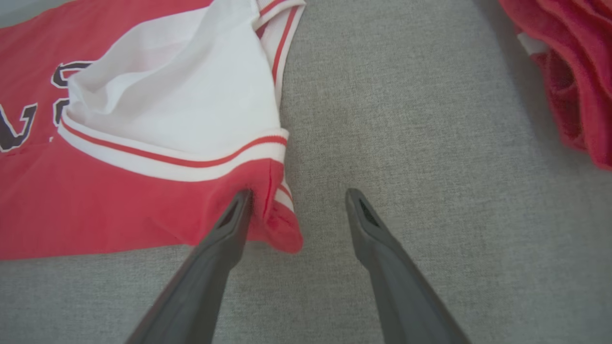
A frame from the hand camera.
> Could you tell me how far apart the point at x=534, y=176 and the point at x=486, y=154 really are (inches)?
1.1 inches
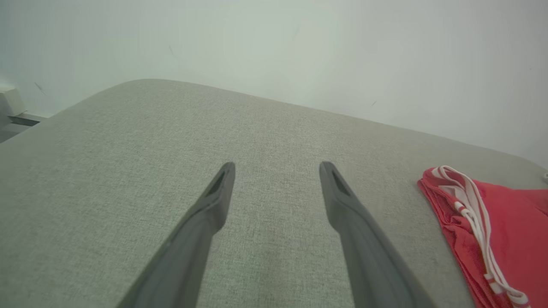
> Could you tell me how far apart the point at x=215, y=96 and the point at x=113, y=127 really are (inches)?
7.3 inches
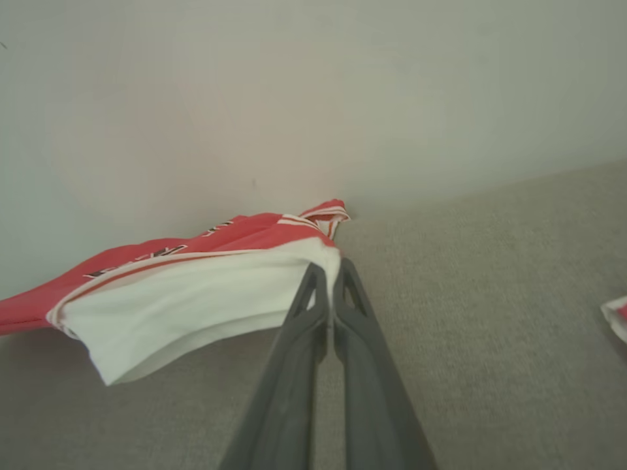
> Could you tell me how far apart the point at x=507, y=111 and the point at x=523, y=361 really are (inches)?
12.4 inches
